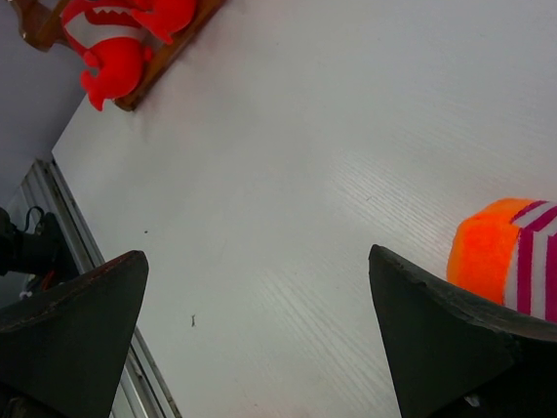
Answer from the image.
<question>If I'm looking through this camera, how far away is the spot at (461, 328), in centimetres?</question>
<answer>7.8 cm.</answer>
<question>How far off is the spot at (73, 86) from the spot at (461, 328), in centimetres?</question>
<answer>roughly 86.7 cm</answer>
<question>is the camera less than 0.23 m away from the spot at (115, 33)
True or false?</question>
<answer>False.</answer>
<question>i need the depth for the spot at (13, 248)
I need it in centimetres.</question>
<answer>Around 54.9 cm.</answer>
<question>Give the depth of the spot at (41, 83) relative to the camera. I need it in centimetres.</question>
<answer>Roughly 73.0 cm from the viewpoint.</answer>
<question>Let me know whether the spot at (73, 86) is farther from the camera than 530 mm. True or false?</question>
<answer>True.</answer>
